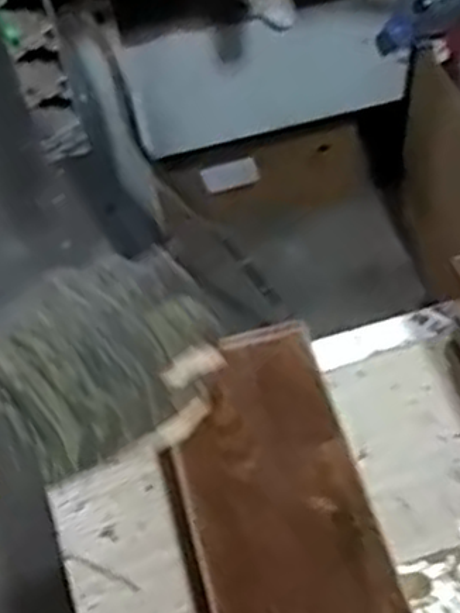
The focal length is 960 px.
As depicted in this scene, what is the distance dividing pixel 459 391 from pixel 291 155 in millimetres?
1394

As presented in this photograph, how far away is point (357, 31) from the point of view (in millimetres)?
1525

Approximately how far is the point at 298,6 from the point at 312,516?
116.2 cm

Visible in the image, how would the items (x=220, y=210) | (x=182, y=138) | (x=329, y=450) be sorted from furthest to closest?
1. (x=220, y=210)
2. (x=182, y=138)
3. (x=329, y=450)

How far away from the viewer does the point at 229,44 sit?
1452mm

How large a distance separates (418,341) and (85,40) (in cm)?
92.1

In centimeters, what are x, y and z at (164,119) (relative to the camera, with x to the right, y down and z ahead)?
(-10.6, -30.5, 160.8)

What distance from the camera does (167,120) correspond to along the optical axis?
1.609m

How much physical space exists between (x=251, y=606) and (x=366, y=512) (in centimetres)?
7.2

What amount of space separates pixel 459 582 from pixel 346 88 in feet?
4.146

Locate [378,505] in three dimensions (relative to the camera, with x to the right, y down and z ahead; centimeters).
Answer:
(7.8, 10.4, 49.1)

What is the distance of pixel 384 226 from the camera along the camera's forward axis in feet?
5.679

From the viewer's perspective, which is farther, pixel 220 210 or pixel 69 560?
pixel 220 210

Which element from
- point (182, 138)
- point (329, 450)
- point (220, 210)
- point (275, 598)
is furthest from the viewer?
point (220, 210)

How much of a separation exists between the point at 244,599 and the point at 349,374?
6.77 inches

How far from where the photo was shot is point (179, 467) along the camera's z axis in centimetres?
46.9

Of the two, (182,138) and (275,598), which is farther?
(182,138)

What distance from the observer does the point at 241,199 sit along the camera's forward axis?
6.409 feet

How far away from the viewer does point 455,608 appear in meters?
0.449

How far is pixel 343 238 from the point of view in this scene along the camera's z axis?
1.757m

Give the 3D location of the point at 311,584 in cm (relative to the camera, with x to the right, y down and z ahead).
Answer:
(3.6, 12.5, 41.9)

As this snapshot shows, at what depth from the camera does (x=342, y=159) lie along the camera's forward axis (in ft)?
6.240
